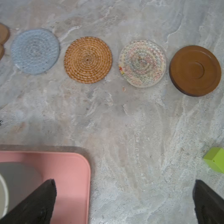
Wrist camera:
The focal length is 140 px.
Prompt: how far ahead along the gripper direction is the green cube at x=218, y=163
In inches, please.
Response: 4.7 in.

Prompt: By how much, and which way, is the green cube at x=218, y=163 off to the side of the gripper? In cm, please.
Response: 16.9 cm to the right.

